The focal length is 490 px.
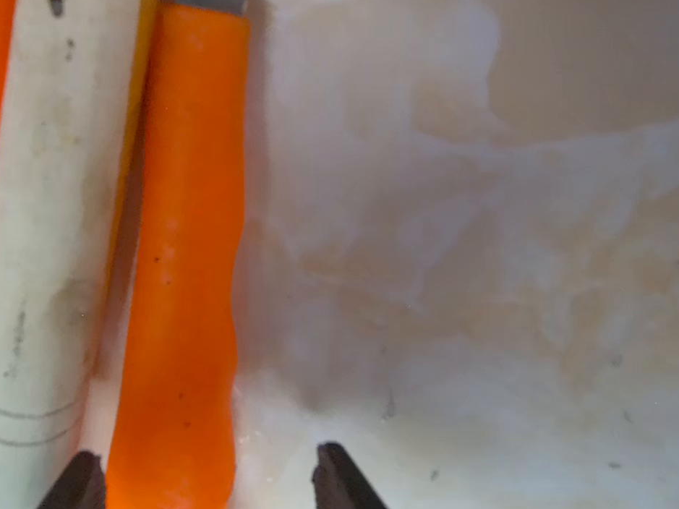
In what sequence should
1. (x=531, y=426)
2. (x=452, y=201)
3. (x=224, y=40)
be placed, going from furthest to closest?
(x=531, y=426) > (x=452, y=201) > (x=224, y=40)

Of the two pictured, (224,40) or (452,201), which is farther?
(452,201)

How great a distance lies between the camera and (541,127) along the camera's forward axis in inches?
3.72

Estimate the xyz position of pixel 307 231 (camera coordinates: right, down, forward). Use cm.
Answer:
(-0.7, -0.4, 9.7)

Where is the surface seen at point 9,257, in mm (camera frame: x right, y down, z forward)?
(-55, 1, 72)

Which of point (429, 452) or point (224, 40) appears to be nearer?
point (224, 40)

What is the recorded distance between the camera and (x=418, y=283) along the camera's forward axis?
0.103m

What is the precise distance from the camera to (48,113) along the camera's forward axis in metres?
0.066

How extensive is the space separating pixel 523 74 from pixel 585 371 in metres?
0.057

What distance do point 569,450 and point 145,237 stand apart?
97 mm

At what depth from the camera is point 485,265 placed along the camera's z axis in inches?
4.07

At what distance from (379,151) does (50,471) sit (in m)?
0.086

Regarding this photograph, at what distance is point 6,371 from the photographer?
7.8cm

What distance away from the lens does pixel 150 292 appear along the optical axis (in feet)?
0.277

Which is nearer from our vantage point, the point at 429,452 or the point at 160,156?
the point at 160,156

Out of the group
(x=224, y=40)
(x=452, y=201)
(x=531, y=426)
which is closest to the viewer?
(x=224, y=40)

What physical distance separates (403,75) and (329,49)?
0.044 feet

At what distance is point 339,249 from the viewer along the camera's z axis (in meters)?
0.099

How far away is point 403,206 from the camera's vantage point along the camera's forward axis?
9.7 cm

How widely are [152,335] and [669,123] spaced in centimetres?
9.5

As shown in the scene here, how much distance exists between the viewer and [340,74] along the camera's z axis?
8.7 cm

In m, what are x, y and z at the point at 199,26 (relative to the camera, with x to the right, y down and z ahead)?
(-0.022, -0.034, 0.073)
